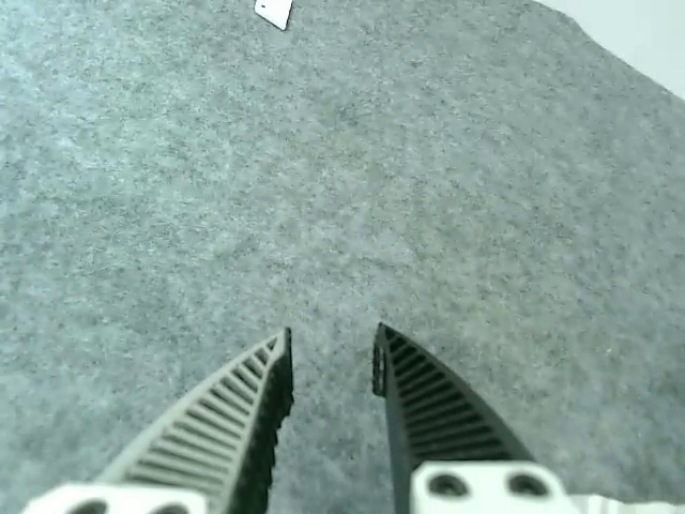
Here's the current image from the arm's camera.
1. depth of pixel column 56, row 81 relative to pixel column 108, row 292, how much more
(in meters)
roughly 0.03 m
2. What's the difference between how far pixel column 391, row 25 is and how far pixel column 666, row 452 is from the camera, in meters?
roughly 0.08 m
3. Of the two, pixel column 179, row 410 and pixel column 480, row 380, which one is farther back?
pixel column 480, row 380
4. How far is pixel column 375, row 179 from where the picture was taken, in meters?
roughly 0.24 m
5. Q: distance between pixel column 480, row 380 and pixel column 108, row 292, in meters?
roughly 0.16 m
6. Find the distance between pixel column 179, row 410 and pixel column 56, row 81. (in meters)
roughly 0.20 m
